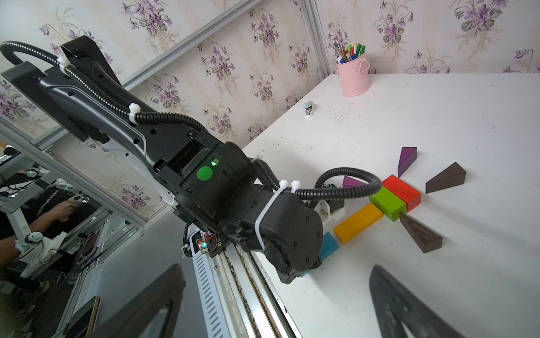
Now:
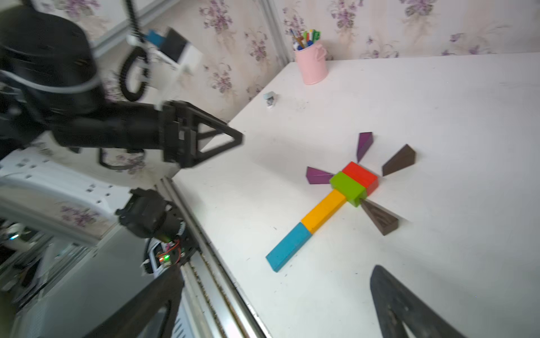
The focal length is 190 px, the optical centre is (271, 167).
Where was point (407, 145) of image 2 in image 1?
[455, 164]
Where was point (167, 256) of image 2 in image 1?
[205, 244]
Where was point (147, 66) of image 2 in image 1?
moved
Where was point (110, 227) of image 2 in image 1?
[156, 212]
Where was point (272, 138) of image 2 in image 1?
[308, 146]
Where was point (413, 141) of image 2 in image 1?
[462, 159]
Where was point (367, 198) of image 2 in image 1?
[407, 213]
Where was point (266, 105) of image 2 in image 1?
[304, 114]
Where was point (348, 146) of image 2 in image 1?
[389, 159]
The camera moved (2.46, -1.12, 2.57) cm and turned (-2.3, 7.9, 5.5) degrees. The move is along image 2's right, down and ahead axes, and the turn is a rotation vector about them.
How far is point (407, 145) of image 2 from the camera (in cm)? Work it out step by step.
Match in image 1: (455, 164)
Lens distortion: small
With the camera's turn undone = (455, 164) rotated by (2.3, -7.9, -5.5) degrees = (409, 143)
Shift in x = 409 - 407 = 2 px, too small to triangulate
Estimated depth ≈ 34.8 cm
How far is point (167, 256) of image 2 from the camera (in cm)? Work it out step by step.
Match in image 1: (205, 244)
Lens distortion: small, but non-square pixels can throw off triangulation
Estimated depth ≈ 45.0 cm
